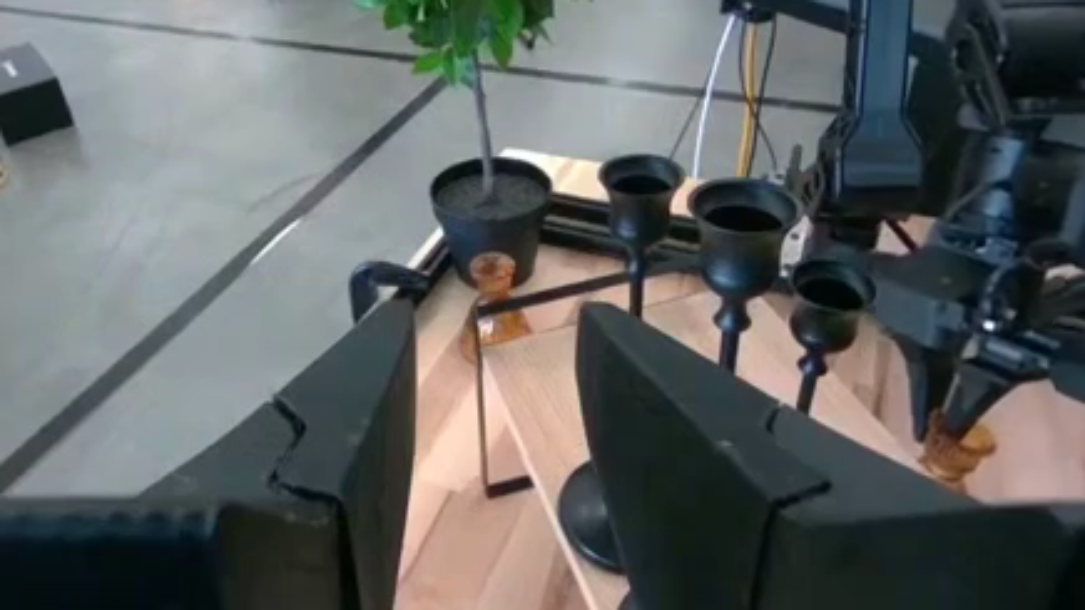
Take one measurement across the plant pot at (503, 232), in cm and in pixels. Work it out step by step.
True size: about 9.8 cm
Edge pixels: (439, 221), (541, 221)
Size in the image = 541 - 439 = 102 px
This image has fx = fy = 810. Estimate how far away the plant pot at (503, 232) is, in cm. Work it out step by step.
Distance = focal length * true size / size in the image = 810 * 9.8 / 102 = 77.8 cm
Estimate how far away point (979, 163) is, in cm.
47.6
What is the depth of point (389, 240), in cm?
243.4
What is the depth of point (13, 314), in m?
2.274
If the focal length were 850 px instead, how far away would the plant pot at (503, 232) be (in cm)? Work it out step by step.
Distance = focal length * true size / size in the image = 850 * 9.8 / 102 = 81.7 cm
